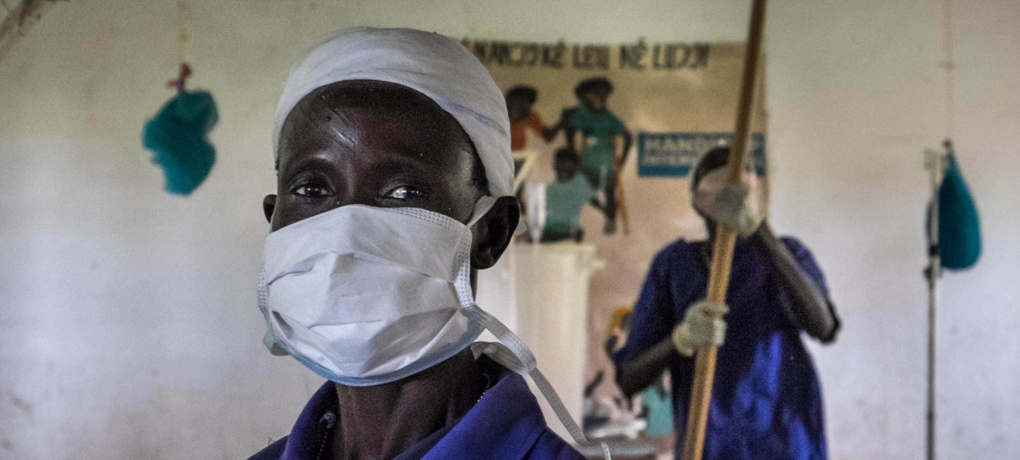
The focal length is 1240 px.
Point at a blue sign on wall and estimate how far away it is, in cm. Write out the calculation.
Location: (687, 152)
Edges: (638, 155), (764, 147)
Apparent size = sqrt((764 - 638)^2 + (155 - 147)^2) = 126 px
Actual size ≈ 35.0 cm
Depth = focal length * actual size / apparent size = 1240 * 35.0 / 126 = 344.4 cm
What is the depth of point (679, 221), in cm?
341.8
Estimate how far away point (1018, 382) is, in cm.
315.0
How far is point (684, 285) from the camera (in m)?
2.557
